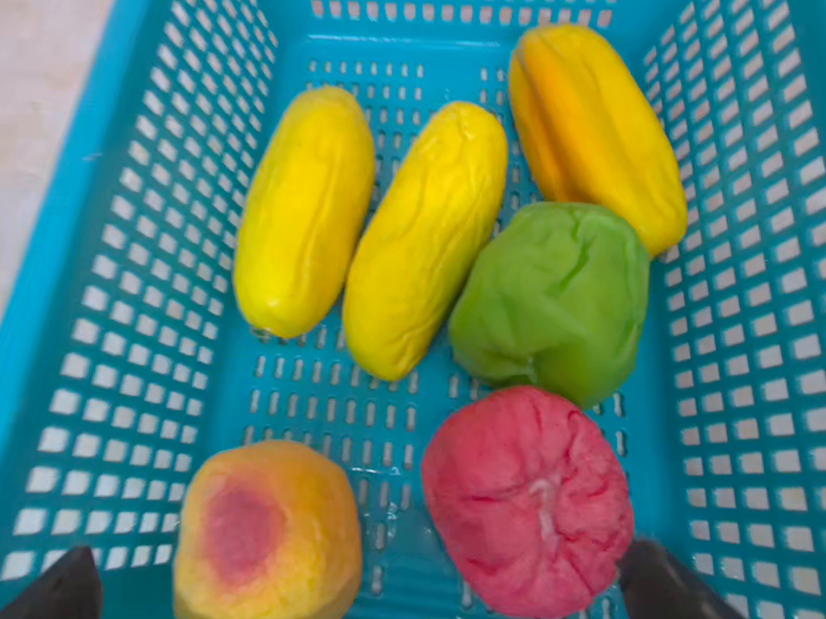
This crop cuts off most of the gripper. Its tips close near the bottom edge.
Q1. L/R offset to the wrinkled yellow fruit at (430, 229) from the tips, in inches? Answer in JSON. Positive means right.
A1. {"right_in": 1.2}

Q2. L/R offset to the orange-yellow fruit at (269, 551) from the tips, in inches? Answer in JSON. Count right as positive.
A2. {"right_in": -1.0}

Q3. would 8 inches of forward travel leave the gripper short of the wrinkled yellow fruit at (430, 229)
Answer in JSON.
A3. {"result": false}

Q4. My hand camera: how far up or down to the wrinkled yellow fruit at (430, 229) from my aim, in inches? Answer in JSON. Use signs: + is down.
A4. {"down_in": -0.1}

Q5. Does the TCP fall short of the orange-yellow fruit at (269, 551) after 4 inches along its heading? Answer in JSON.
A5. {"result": false}

